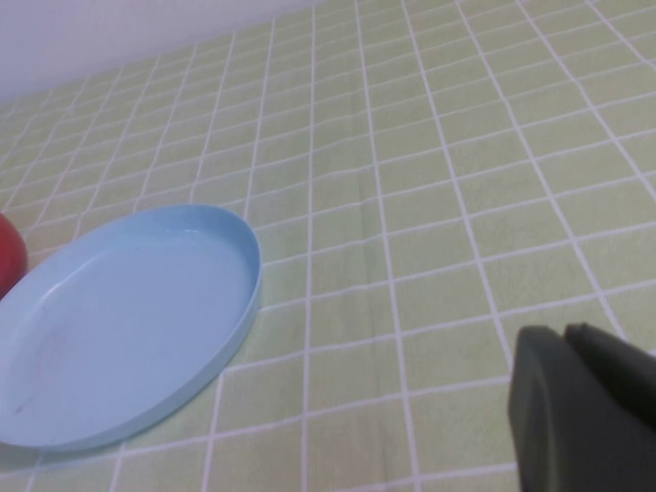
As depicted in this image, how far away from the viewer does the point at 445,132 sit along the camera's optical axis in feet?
1.44

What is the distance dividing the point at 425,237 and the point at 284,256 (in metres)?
0.09

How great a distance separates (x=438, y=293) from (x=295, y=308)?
0.08 metres

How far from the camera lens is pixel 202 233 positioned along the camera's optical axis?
1.397 ft

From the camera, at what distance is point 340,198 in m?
0.42

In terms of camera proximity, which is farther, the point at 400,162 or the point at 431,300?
the point at 400,162

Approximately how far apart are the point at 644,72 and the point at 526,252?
18.8 cm

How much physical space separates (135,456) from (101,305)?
5.07 inches

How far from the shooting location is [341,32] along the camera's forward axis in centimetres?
64.0

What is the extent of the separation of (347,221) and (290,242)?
3.9cm

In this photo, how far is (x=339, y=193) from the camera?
1.381 feet

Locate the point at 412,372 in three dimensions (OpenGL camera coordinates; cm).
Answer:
(4.1, -5.4, -29.6)

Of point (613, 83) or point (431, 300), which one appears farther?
point (613, 83)

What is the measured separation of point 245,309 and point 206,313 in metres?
0.03

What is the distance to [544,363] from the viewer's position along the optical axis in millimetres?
100

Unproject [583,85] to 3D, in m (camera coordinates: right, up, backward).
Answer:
(0.177, 0.119, -0.431)

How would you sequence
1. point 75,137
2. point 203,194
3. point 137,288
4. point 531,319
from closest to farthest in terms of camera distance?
point 531,319, point 137,288, point 203,194, point 75,137

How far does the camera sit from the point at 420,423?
10.84 inches

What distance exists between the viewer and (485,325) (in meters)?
0.30

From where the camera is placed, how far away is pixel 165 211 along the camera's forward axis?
0.44 metres

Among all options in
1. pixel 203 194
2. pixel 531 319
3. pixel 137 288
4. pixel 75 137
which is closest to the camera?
pixel 531 319

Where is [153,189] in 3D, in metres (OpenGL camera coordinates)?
(-0.143, 0.058, -0.516)

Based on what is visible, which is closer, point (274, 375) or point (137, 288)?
point (274, 375)
